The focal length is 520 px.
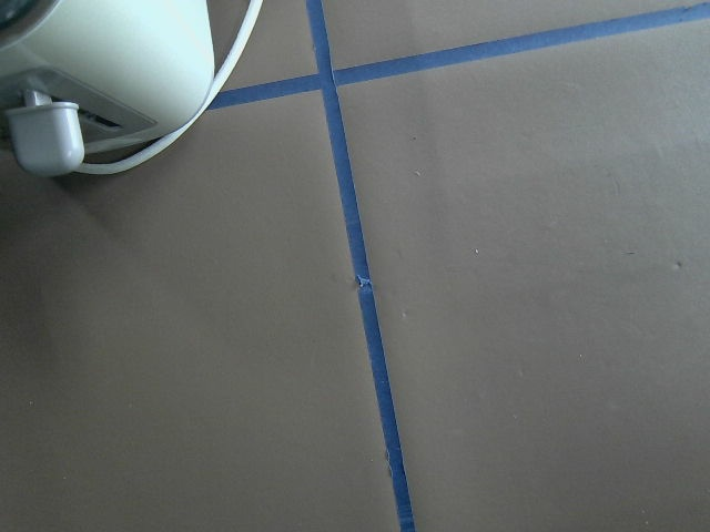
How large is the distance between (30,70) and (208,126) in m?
0.155

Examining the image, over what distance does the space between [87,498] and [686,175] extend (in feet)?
1.500

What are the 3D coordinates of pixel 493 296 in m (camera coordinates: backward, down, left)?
(-0.342, 0.018, -0.091)

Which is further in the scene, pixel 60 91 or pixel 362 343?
pixel 362 343

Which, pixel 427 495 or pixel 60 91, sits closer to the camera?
pixel 60 91

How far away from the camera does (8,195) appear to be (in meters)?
0.340

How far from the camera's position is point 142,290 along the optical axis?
34.4cm

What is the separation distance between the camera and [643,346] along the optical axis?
1.126 feet

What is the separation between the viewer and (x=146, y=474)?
353 millimetres

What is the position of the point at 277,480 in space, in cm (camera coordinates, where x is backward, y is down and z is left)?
(-35.2, 14.5, 5.3)

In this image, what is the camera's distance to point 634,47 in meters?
0.329

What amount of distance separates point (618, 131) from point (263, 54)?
235 mm

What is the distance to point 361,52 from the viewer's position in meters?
0.332

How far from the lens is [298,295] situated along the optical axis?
0.343 meters

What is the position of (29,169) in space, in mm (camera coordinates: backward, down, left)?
(-203, -40, 129)

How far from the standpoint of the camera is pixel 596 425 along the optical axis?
0.347 meters

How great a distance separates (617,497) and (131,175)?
39.1cm

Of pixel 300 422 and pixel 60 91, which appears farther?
pixel 300 422

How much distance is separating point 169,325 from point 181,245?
54 millimetres

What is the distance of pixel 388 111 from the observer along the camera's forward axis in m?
0.334

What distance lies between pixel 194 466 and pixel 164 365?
73 millimetres
